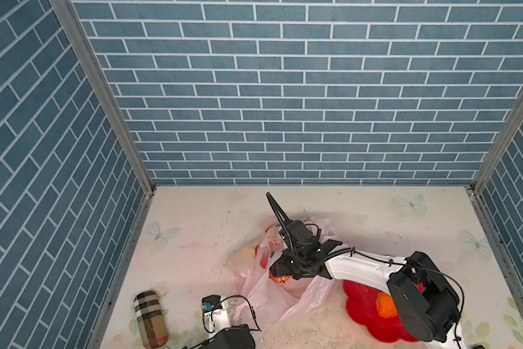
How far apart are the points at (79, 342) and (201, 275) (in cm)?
33.7
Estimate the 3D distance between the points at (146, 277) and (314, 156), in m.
0.648
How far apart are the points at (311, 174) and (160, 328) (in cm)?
68.6
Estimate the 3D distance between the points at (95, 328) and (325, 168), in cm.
85.0
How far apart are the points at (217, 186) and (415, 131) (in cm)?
70.7
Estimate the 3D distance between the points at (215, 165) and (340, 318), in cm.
66.4
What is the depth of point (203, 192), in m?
1.237
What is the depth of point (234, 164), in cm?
120.0
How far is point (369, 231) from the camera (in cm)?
111.2
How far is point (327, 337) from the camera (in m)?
0.893
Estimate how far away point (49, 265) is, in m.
0.777
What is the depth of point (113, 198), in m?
1.042
